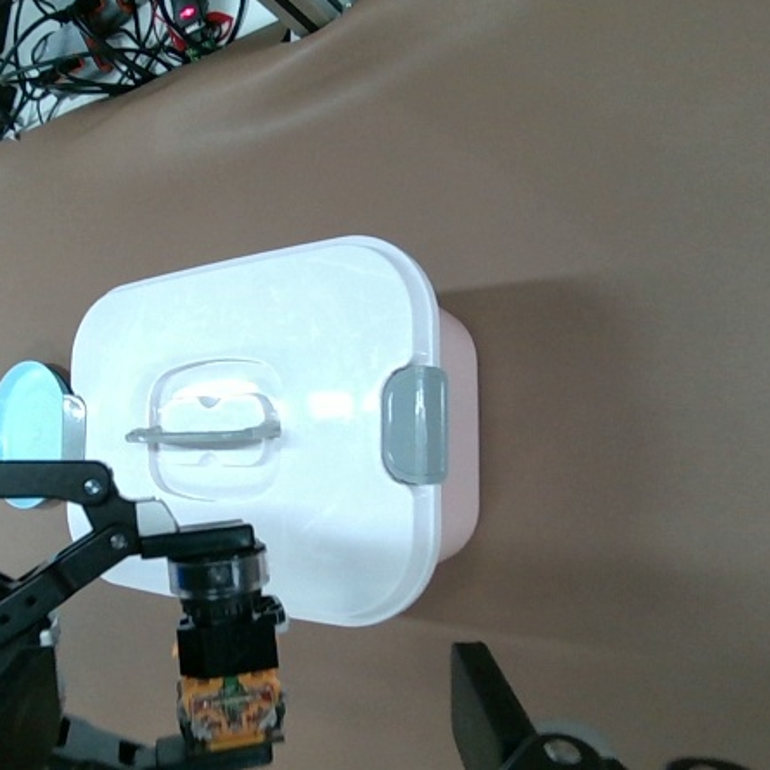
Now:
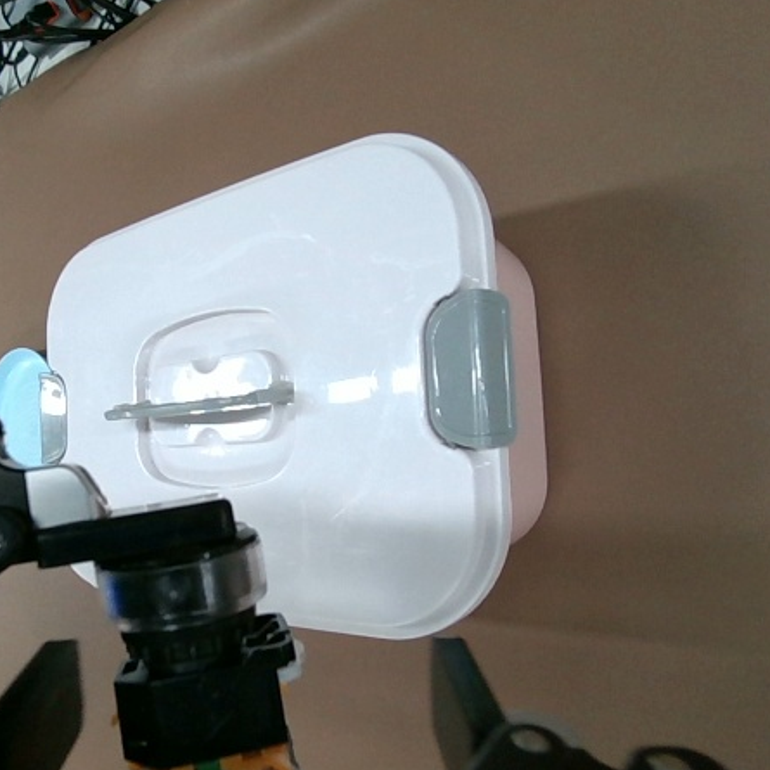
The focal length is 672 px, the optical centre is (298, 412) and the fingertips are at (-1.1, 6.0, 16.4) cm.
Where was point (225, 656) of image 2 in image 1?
[243, 617]
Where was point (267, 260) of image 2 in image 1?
[264, 323]
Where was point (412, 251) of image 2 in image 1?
[377, 331]
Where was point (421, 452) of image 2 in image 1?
[376, 484]
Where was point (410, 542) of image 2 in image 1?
[363, 552]
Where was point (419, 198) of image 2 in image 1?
[384, 290]
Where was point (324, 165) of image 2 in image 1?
[313, 255]
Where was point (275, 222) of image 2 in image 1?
[273, 294]
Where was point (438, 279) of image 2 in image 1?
[396, 355]
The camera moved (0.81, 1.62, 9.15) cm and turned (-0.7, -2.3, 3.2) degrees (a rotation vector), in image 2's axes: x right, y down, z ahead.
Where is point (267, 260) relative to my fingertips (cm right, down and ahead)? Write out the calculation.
In image 1: (264, 323)
Lens distortion: small
With the camera's turn undone = (264, 323) rotated by (0.7, 2.3, -3.2) degrees = (286, 316)
Shift in y = 316 - 260 = 56 px
Pixels from centre = 316 - 412 = -96 px
Depth = (focal length * move down - pixels from centre * move ahead) / shift = (672 * 1.62 - (-96) * 9.15) / 56 = (1088.64 - (-878.4)) / 56 = 1967.04 / 56 = 35.1 cm
Right of the camera = (x - centre x) * depth / focal length = (267 - 298) * 35.1 / 672 = -1.6 cm
Down from the camera = (y - centre y) * depth / focal length = (260 - 412) * 35.1 / 672 = -7.9 cm
From the fingertips = (right, down, depth) - fingertips = (-1.6, -7.9, 35.1) - (-1.1, 6.0, 16.4) = (-0.5, -13.9, 18.7) cm
Between the fingers? no
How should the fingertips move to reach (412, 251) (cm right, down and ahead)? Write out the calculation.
In image 1: (377, 331)
Lens distortion: small
With the camera's turn undone = (377, 331) rotated by (0.7, 2.3, -3.2) degrees = (400, 317)
Shift in y = 317 - 251 = 66 px
Pixels from centre = 317 - 412 = -95 px
Depth = (focal length * move down - pixels from centre * move ahead) / shift = (672 * 1.62 - (-95) * 9.15) / 66 = (1088.64 - (-869.25)) / 66 = 1957.89 / 66 = 29.7 cm
Right of the camera = (x - centre x) * depth / focal length = (412 - 298) * 29.7 / 672 = 5.0 cm
Down from the camera = (y - centre y) * depth / focal length = (251 - 412) * 29.7 / 672 = -7.1 cm
From the fingertips = (right, down, depth) - fingertips = (5.0, -7.1, 29.7) - (-1.1, 6.0, 16.4) = (6.1, -13.1, 13.3) cm
Between the fingers? no
